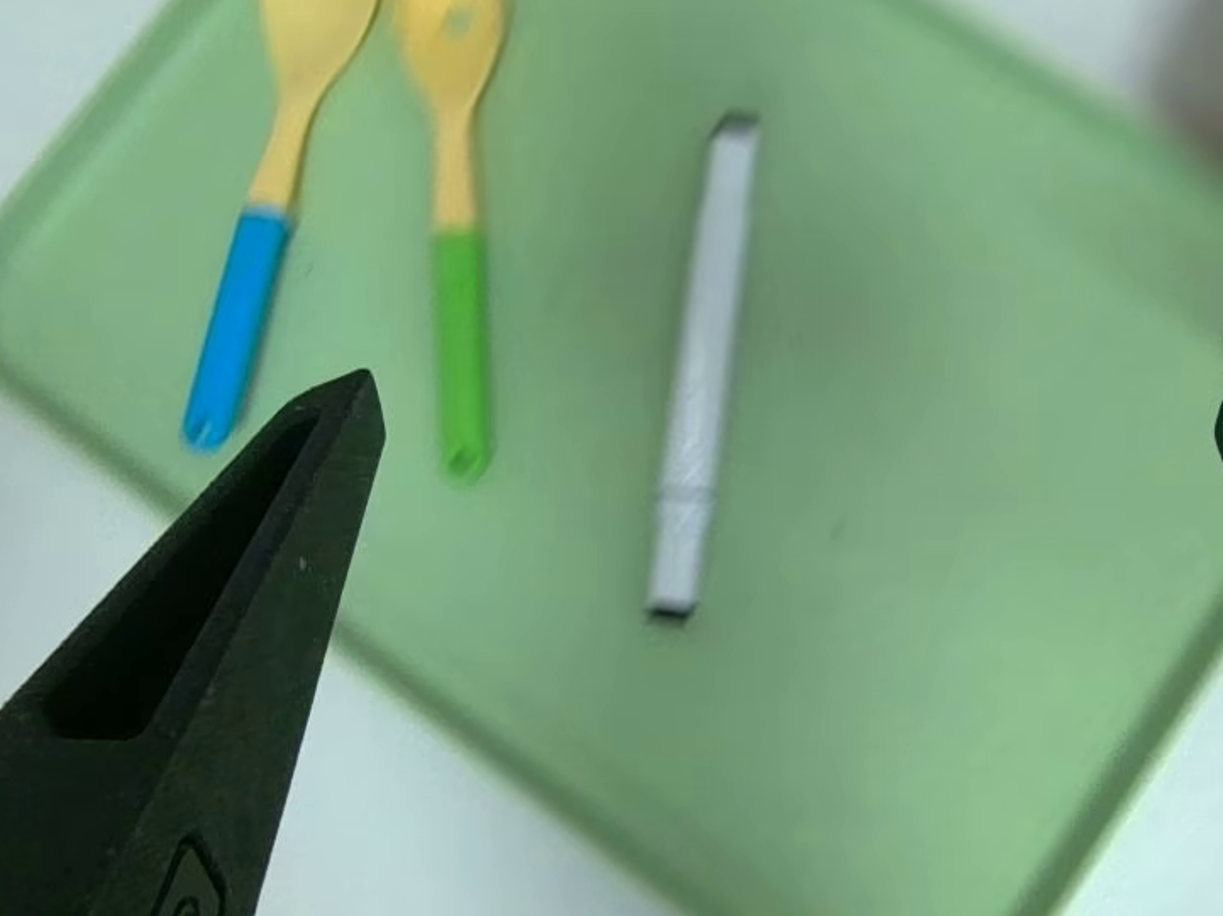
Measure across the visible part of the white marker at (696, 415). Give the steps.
Real size ≈ 15.4 cm
Endpoints: (668, 616), (739, 113)
Size in the image = sqrt((739 - 668)^2 + (616 - 113)^2) = 508 px
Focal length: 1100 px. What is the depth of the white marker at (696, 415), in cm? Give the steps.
Depth = focal length * real size / size in the image = 1100 * 15.4 / 508 = 33.3 cm
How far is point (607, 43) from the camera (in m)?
0.356
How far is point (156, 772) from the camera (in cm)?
6.8
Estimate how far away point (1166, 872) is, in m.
0.309
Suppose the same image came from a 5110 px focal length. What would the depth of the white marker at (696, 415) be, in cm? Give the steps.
Depth = focal length * real size / size in the image = 5110 * 15.4 / 508 = 154.9 cm
